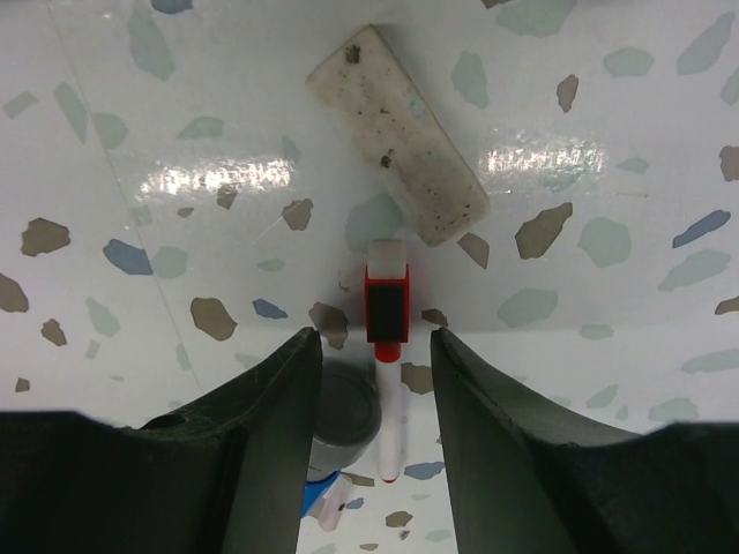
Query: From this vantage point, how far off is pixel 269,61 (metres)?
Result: It's roughly 0.111 metres from the lens.
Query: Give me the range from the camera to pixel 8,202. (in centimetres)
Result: Pixel 8,202 sits about 13.4 centimetres away.
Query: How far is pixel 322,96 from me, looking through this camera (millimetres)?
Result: Estimated at 105 millimetres.
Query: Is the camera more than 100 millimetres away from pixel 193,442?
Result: no
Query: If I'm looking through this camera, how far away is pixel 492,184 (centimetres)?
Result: Its depth is about 12.6 centimetres.
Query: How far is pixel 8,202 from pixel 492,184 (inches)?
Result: It's about 5.6 inches.
